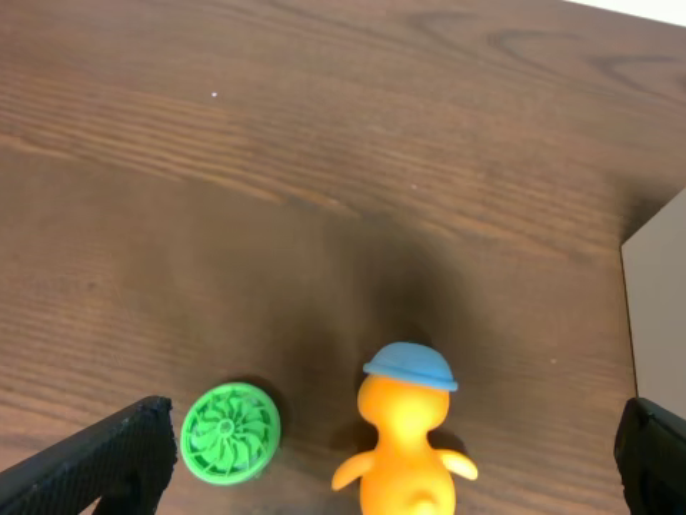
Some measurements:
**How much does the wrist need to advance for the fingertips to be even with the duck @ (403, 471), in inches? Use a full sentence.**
The duck @ (403, 471) lies ahead of the gripper tips, along the gripper axis, by 3.5 inches.

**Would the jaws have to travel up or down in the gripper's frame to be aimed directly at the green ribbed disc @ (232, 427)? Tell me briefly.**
Move the gripper down.

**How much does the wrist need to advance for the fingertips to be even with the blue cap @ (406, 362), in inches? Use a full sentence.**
The blue cap @ (406, 362) lies ahead of the gripper tips, along the gripper axis, by 5.2 inches.

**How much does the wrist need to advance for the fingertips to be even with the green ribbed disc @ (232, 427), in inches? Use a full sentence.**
The green ribbed disc @ (232, 427) lies ahead of the gripper tips, along the gripper axis, by 4.4 inches.

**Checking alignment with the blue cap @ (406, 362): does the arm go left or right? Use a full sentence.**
Relative to the gripper, the blue cap @ (406, 362) is on the right.

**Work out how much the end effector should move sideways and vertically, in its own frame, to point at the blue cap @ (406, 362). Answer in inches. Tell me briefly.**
Shift 0.4 inches to the right and 3.6 inches down.

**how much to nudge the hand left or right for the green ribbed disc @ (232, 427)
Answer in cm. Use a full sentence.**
The side-to-side move that centers the gripper on the green ribbed disc @ (232, 427) is 8.4 centimetres to the left.

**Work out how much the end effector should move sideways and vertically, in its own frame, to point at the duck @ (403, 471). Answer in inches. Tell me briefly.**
Shift 0.3 inches to the right and 4.9 inches down.

